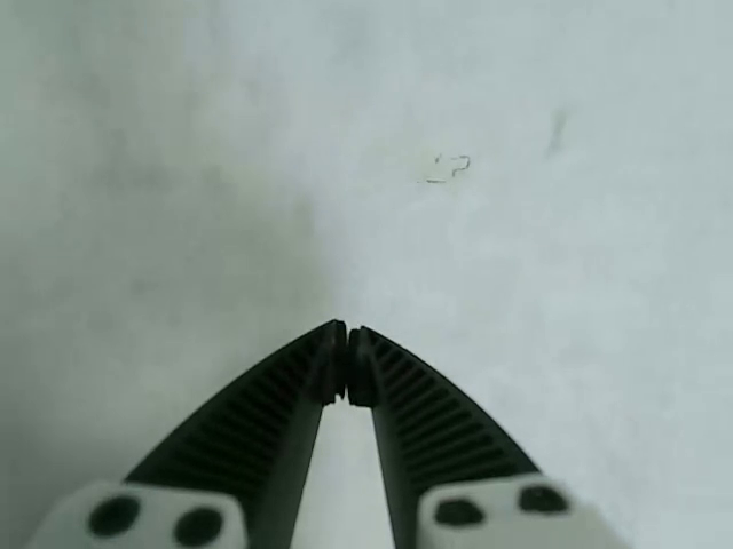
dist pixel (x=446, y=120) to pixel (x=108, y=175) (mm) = 102
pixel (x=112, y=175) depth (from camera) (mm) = 158
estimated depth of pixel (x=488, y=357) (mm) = 156
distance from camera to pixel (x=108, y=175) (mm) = 158
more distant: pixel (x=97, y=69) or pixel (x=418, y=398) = pixel (x=97, y=69)
